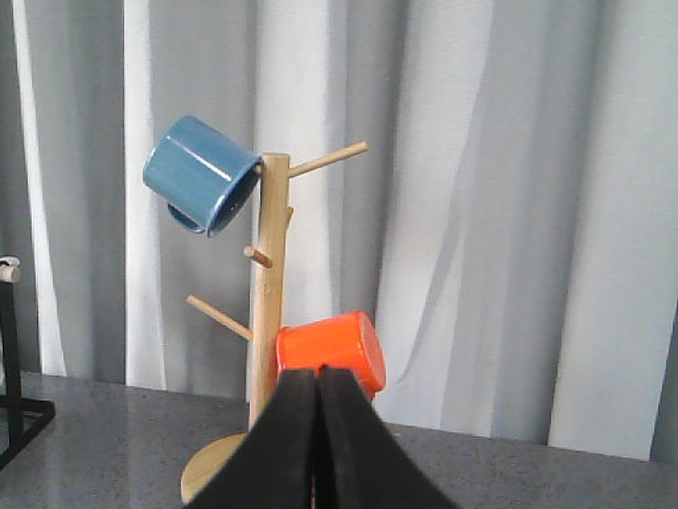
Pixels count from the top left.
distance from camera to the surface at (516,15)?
556 mm

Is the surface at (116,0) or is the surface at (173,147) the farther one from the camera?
the surface at (116,0)

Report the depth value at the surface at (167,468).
582 mm

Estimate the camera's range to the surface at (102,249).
715 mm

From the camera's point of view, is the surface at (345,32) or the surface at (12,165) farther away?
the surface at (12,165)

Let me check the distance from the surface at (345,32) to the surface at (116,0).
230 mm

